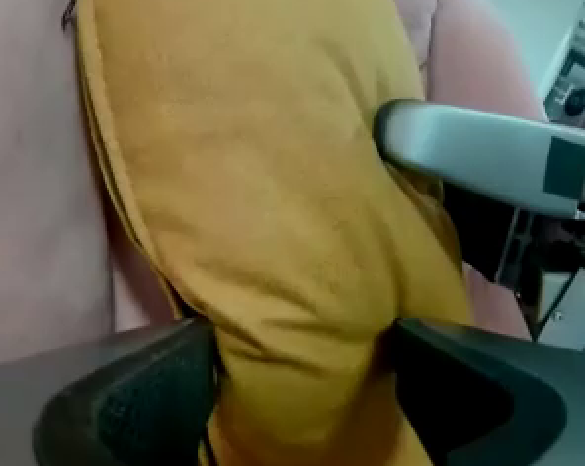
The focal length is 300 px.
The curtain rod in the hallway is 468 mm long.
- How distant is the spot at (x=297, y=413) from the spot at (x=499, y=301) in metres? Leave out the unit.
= 0.327
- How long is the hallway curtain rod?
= 468 mm
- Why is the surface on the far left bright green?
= It isn't green; the surface on the far left is a dull pinkish grey.
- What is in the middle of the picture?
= A yellow cushion or fabric item
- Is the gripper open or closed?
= Partly open
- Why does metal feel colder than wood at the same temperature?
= Metal conducts heat away from your skin faster than wood does.
